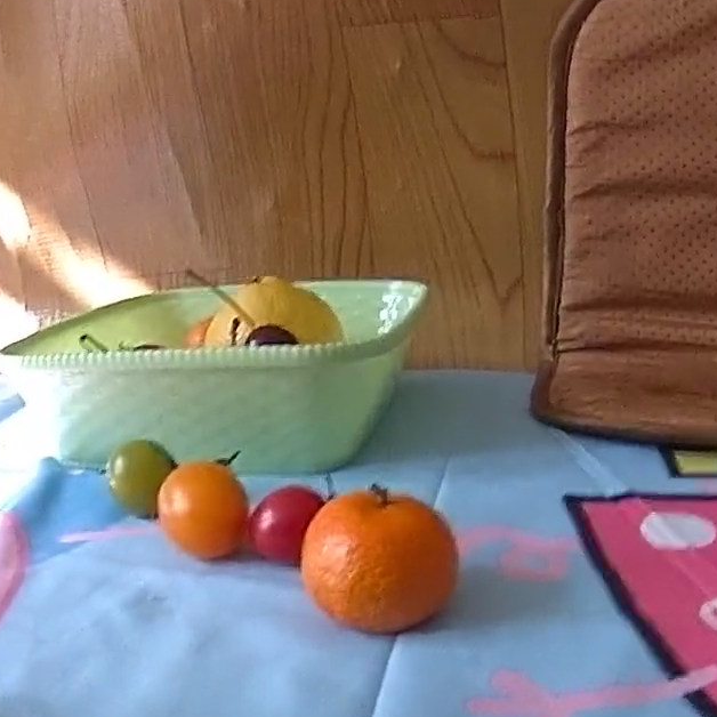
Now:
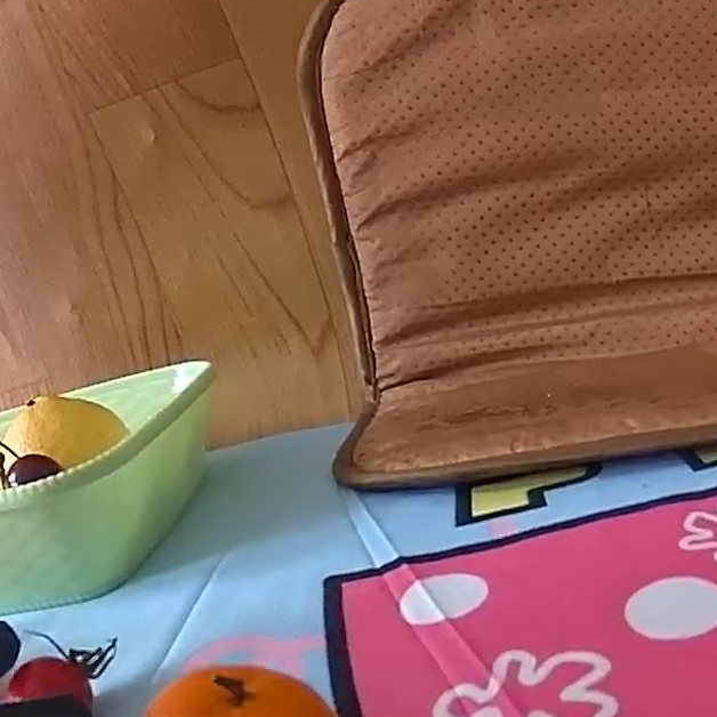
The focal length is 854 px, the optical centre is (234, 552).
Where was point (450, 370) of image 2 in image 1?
[629, 347]
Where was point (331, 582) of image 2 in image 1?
[570, 500]
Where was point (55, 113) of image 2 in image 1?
[309, 19]
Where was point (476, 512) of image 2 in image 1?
[683, 470]
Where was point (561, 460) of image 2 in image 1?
out of view
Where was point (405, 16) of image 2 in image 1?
[661, 24]
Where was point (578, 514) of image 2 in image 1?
out of view
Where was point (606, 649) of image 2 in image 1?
out of view
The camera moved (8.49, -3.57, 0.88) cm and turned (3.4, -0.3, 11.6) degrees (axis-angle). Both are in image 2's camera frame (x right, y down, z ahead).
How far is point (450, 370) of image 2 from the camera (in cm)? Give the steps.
Same point in image 1: (629, 347)
Lens distortion: too large to triangulate
Depth ≈ 43.0 cm
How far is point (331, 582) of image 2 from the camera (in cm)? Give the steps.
Same point in image 1: (570, 500)
Lens distortion: too large to triangulate
Depth ≈ 27.8 cm
